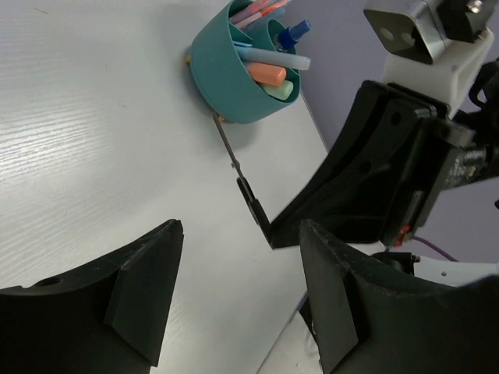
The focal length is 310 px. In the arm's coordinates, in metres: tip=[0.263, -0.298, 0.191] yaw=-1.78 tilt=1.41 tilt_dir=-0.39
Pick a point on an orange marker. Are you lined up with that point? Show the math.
Orange marker: at (270, 75)
Going straight down, the gripper lands at: (94, 272)
Offset right in the picture ≈ 0.102 m
Offset up in the picture ≈ 0.216 m
Picture right, in the arm's axes = (cos(yaw), sin(yaw)) = (cos(-1.78), sin(-1.78)) = (-0.208, -0.978)
Picture up, in the arm's axes = (-sin(yaw), cos(yaw)) = (0.978, -0.208)
Move = offset right × picture right + offset up × picture up = 0.102 × (-0.208, -0.978) + 0.216 × (0.978, -0.208) = (0.190, -0.145) m
Goal = tip + move = (0.263, -0.298) + (0.190, -0.145) = (0.453, -0.443) m
Distance to move = √(0.190² + (-0.145)²) = 0.239 m
Lined up (within 0.02 m)? 0.239 ≥ 0.02, so no
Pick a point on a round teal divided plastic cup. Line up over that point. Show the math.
Round teal divided plastic cup: at (224, 82)
Going straight down, the gripper lands at: (94, 272)
Offset right in the picture ≈ 0.081 m
Offset up in the picture ≈ 0.230 m
Picture right, in the arm's axes = (cos(yaw), sin(yaw)) = (cos(-1.78), sin(-1.78)) = (-0.208, -0.978)
Picture up, in the arm's axes = (-sin(yaw), cos(yaw)) = (0.978, -0.208)
Move = offset right × picture right + offset up × picture up = 0.081 × (-0.208, -0.978) + 0.230 × (0.978, -0.208) = (0.208, -0.127) m
Goal = tip + move = (0.263, -0.298) + (0.208, -0.127) = (0.471, -0.425) m
Distance to move = √(0.208² + (-0.127)²) = 0.244 m
Lined up before the move (within 0.02 m)? 0.244 ≥ 0.02, so no
